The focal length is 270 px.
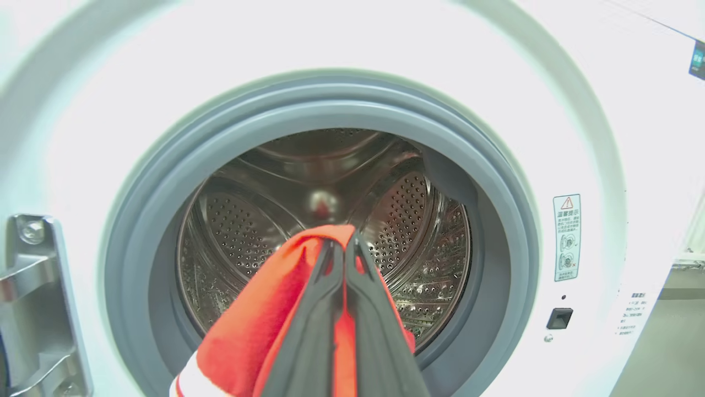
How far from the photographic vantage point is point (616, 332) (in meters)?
0.216

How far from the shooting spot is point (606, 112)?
16.8cm

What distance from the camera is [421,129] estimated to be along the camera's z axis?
15.1 centimetres

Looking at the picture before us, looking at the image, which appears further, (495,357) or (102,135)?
(495,357)

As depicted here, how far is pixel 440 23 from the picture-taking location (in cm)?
14.2

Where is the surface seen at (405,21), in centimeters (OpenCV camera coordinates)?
(2.9, -8.9, 13.9)

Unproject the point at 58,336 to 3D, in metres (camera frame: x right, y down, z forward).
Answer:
(-0.169, 0.083, 0.147)

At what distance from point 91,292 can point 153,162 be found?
0.281 ft

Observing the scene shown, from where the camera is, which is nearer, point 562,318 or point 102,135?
point 102,135

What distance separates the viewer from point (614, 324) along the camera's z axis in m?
0.216

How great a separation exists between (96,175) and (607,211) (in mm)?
325

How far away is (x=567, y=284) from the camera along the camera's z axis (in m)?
0.210

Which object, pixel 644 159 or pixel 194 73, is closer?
pixel 194 73

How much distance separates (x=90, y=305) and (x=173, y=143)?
0.355 ft

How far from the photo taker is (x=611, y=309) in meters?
0.216

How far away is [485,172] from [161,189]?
182 mm

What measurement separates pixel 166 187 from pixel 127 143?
28mm

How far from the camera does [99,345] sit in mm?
154

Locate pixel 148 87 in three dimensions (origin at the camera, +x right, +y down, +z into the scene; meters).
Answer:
(-0.096, -0.050, 0.126)

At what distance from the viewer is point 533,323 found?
0.721 feet

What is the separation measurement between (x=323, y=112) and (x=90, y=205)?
13.0 cm
